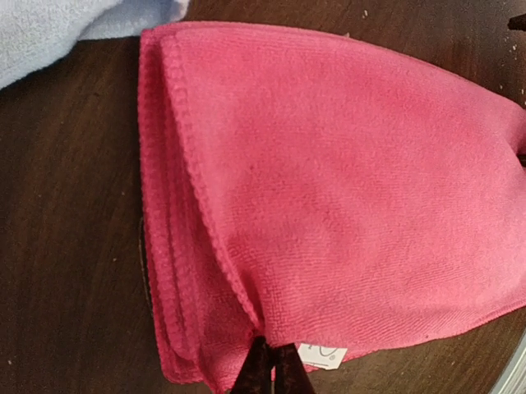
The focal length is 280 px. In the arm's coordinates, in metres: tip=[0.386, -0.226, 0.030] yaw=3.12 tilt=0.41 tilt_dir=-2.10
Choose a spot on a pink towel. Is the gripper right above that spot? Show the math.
Pink towel: at (334, 182)
Going straight down, the gripper lands at: (262, 321)
Gap right in the picture ≈ 0.026 m
Gap up in the picture ≈ 0.061 m
Picture right, in the arm's axes = (cos(yaw), sin(yaw)) = (cos(3.12), sin(3.12)) = (-1.000, 0.022)
Picture up, in the arm's axes = (-sin(yaw), cos(yaw)) = (-0.022, -1.000)
Move = gap right × picture right + gap up × picture up = 0.026 × (-1.000, 0.022) + 0.061 × (-0.022, -1.000) = (-0.027, -0.060) m
New position = tip + move = (0.386, -0.226) + (-0.027, -0.060) = (0.359, -0.286) m
Distance to move = √((-0.027)² + (-0.060)²) = 0.066 m
Lined up (within 0.02 m)? 0.066 ≥ 0.02, so no
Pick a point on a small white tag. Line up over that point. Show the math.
Small white tag: at (322, 357)
Going straight down, the gripper lands at: (262, 321)
Gap right in the picture ≈ 0.024 m
Gap up in the picture ≈ -0.015 m
Picture right, in the arm's axes = (cos(yaw), sin(yaw)) = (cos(3.12), sin(3.12)) = (-1.000, 0.022)
Picture up, in the arm's axes = (-sin(yaw), cos(yaw)) = (-0.022, -1.000)
Move = gap right × picture right + gap up × picture up = 0.024 × (-1.000, 0.022) + (-0.015) × (-0.022, -1.000) = (-0.024, 0.016) m
New position = tip + move = (0.386, -0.226) + (-0.024, 0.016) = (0.362, -0.210) m
Distance to move = √((-0.024)² + 0.016²) = 0.029 m
Lined up before moving (within 0.02 m)? 0.029 ≥ 0.02, so no
